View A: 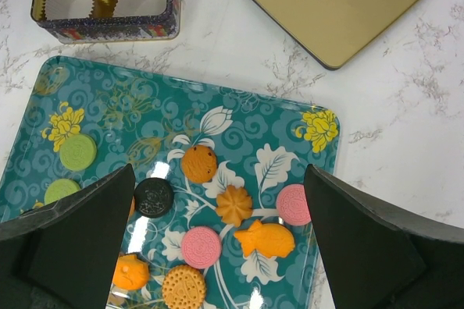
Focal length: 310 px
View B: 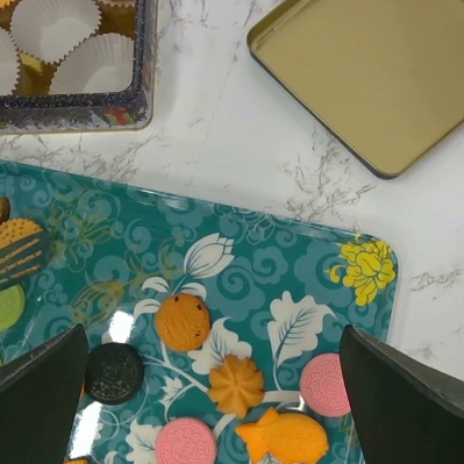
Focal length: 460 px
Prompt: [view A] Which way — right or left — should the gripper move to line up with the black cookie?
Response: left

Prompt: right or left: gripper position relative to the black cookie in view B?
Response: right

